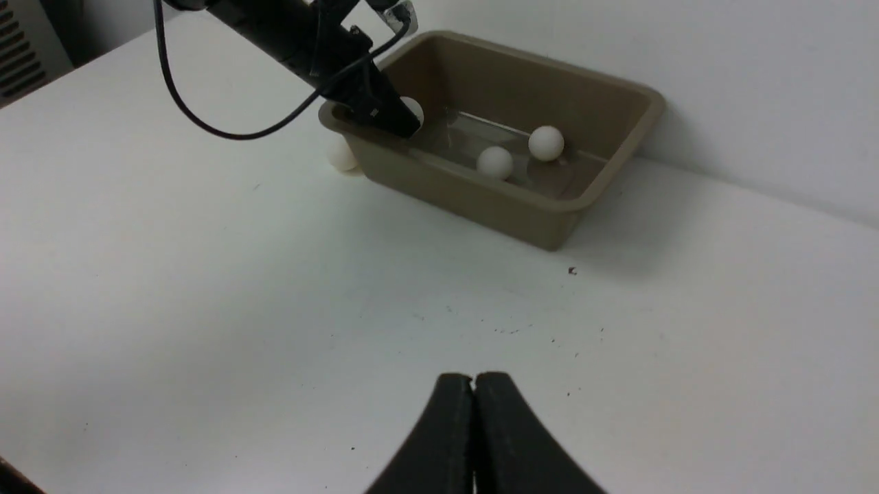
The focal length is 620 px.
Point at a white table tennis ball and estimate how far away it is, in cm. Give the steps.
Position in the image: (544, 141)
Opposite edges: (546, 125), (546, 161)
Span in the image = 161 - 125 = 36 px
Actual span ≈ 4.0 cm
Depth = focal length * actual span / span in the image = 620 * 4.0 / 36 = 68.9 cm
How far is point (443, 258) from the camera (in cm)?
62.0
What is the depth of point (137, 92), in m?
0.846
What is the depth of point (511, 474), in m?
0.081
